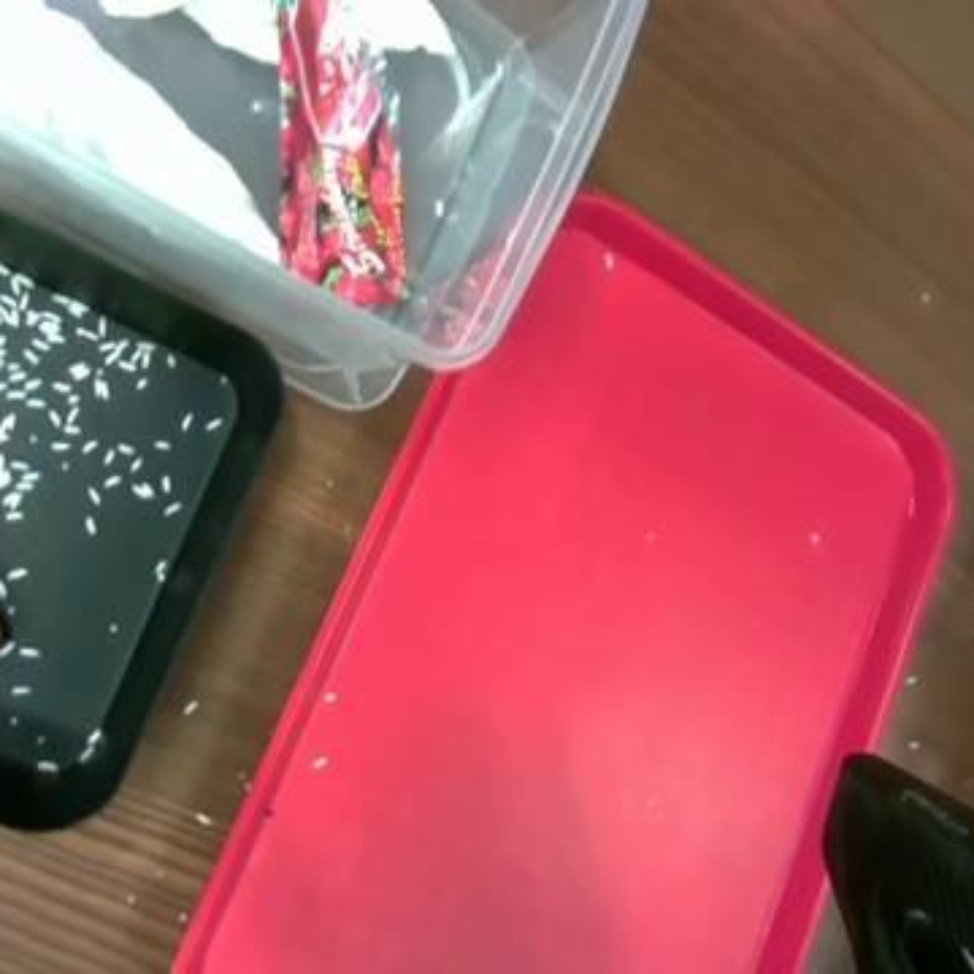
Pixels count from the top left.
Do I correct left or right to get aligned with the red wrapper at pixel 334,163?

It's left for the red wrapper at pixel 334,163.

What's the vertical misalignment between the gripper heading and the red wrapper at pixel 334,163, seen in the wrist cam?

The red wrapper at pixel 334,163 is 1.4 inches up.

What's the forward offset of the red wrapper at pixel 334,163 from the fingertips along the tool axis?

Looks like 11.8 inches.

